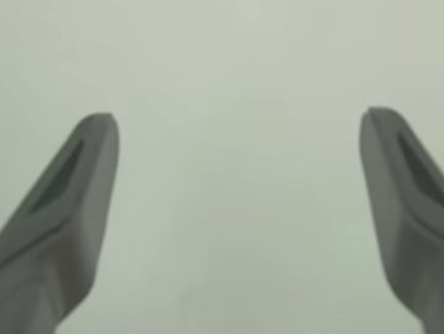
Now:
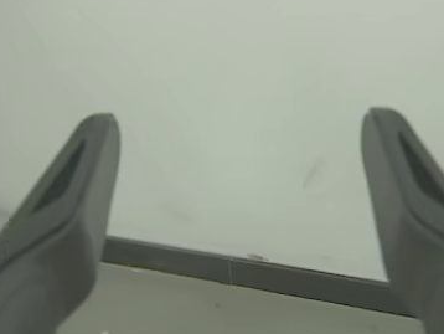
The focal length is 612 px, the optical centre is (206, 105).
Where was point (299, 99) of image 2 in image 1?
[178, 226]
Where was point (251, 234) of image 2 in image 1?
out of view
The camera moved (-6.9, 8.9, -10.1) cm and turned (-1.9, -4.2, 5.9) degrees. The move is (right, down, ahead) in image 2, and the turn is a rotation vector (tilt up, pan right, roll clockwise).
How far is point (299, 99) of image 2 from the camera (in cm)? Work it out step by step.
In image 1: (178, 226)
Lens distortion: small
Without the rotation = (178, 226) rotated by (1.9, 4.2, -5.9) degrees = (234, 205)
Shift in y = 205 - 99 = 106 px
Pixels from centre = 205 - 105 = 100 px
Depth = (focal length × move down - pixels from centre × move ahead) / shift = (612 × 8.9 - 100 × (-10.1)) / 106 = (5446.8 - (-1010)) / 106 = 6456.8 / 106 = 60.9 cm
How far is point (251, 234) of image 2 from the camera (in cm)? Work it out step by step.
In image 1: out of view, so can't triangulate
Depth ≈ 72.6 cm
